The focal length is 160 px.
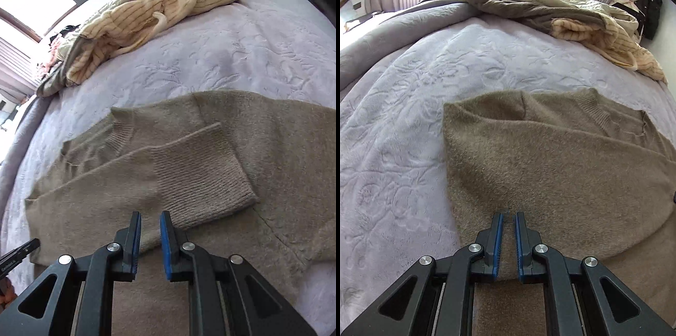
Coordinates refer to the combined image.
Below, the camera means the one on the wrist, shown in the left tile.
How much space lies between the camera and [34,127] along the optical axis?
422mm

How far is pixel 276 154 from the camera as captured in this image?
0.368ft

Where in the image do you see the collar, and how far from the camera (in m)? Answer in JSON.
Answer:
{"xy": [122, 132], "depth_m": 0.190}

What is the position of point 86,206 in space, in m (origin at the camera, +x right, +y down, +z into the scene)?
(-0.098, 0.046, 0.173)

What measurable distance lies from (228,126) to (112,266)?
0.144 m

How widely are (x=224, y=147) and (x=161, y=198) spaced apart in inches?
2.85

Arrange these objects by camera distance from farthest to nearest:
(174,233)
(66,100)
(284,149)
(66,100)
(284,149)
(174,233)

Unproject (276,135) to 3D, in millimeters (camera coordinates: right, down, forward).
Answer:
(97, -31, 116)

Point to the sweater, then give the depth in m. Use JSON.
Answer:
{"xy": [282, 160], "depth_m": 0.108}

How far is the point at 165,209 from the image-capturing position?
0.135m

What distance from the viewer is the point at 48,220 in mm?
203

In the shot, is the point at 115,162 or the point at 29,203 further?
the point at 29,203

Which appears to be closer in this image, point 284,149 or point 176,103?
point 284,149

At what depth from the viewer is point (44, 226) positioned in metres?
0.205

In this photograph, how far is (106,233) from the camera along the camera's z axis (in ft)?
0.487

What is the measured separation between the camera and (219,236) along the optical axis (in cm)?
11.1

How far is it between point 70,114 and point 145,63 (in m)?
0.196

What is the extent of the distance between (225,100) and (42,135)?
469mm

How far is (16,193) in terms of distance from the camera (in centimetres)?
32.9
